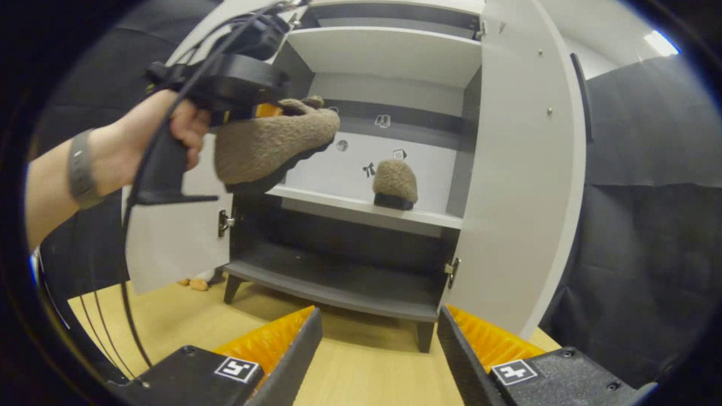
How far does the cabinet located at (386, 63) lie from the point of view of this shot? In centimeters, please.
56.2
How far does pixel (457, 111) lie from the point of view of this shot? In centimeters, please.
61.7
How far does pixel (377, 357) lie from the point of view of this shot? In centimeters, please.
36.8
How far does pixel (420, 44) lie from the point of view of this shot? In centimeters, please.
43.4
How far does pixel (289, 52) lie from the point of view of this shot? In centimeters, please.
50.3
